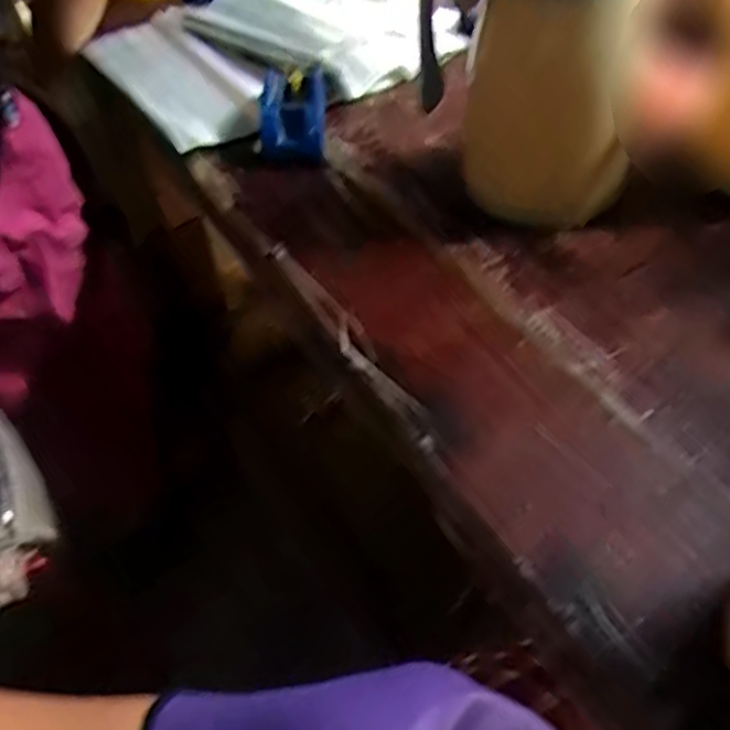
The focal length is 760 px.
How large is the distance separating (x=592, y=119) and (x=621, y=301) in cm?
13.8

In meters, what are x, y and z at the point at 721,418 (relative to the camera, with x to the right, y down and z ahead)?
(0.231, 0.035, 0.492)

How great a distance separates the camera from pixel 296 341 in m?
1.40

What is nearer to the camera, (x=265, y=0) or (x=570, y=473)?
(x=570, y=473)

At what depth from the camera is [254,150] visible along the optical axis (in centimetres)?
69.1

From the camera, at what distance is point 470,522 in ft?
1.56

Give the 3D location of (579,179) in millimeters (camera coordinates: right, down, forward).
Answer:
(166, -144, 589)

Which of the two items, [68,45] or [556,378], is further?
[68,45]

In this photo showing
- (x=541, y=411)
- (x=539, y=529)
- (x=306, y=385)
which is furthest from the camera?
(x=306, y=385)

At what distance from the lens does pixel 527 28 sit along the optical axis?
55.3 centimetres

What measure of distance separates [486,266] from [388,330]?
0.11 metres

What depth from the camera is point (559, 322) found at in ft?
1.83

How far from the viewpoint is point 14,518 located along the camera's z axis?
2.415ft

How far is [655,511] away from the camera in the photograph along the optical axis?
1.477 feet

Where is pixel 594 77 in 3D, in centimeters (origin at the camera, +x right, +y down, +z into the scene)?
(16.7, -20.9, 55.3)

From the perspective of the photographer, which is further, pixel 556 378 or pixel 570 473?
pixel 556 378

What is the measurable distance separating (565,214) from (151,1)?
64.7cm

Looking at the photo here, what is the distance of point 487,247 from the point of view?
2.036ft

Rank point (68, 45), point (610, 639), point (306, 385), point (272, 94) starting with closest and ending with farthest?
point (610, 639) → point (272, 94) → point (68, 45) → point (306, 385)

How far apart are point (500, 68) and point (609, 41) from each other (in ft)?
0.26

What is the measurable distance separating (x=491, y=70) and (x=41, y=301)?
485 millimetres

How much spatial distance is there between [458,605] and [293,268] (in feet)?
2.38

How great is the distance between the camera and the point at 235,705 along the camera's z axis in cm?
28.6
